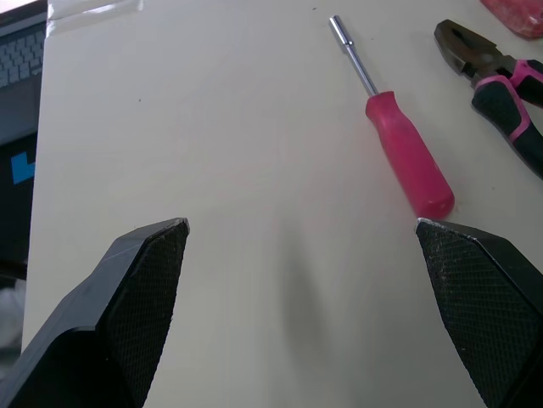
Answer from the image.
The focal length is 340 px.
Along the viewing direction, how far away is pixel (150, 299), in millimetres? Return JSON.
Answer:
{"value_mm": 71}
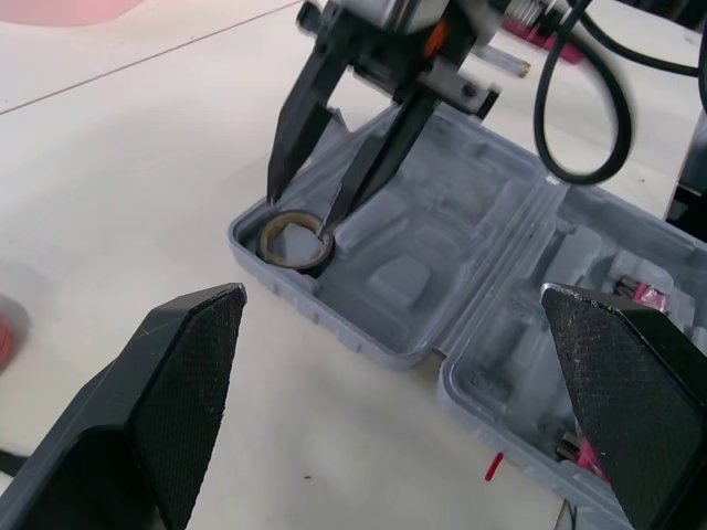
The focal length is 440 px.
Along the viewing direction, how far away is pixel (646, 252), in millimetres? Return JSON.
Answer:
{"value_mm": 283}
